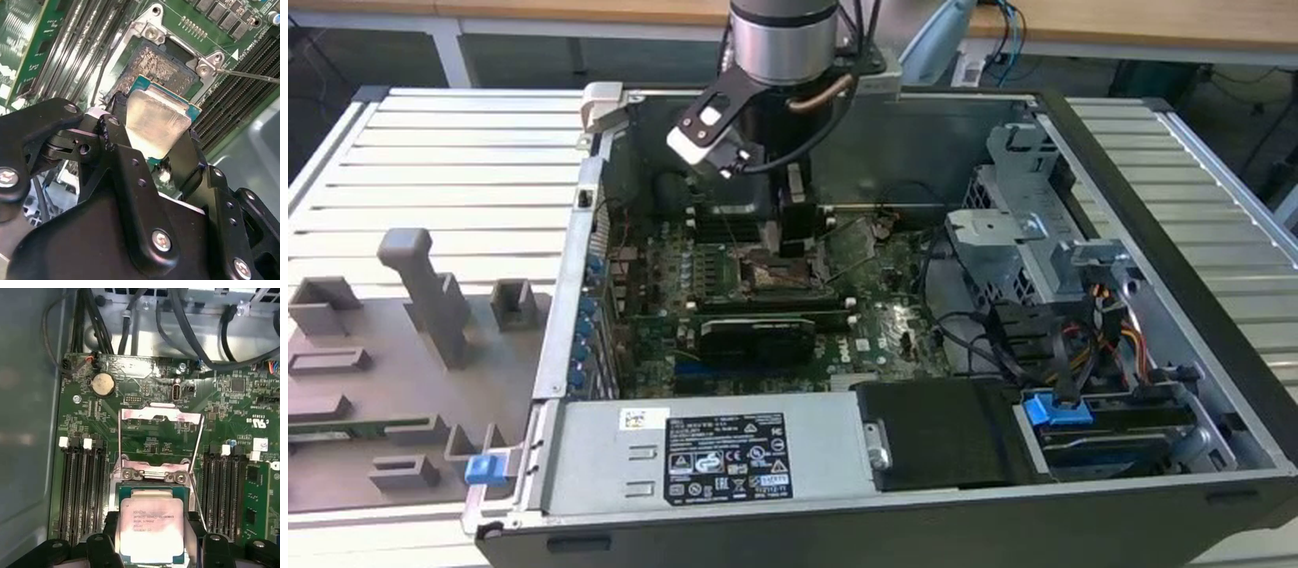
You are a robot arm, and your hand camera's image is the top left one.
Farther one, the spot at (85, 212) or the spot at (151, 140)? Reply in plain English.
My answer is the spot at (151, 140).
I want to know how far the cpu located at (157, 117) is from the camera. (in m) Reply in plain English.
Its depth is about 0.145 m.
Looking at this photo, what's the depth of the spot at (83, 33) (m)? Reply in plain English.
Estimated at 0.164 m.
depth of the spot at (73, 49)
(in m) Reply in plain English.
0.170 m.
What's the distance from my viewpoint to the spot at (78, 98) (m)? Reply in plain English.
Maybe 0.194 m.
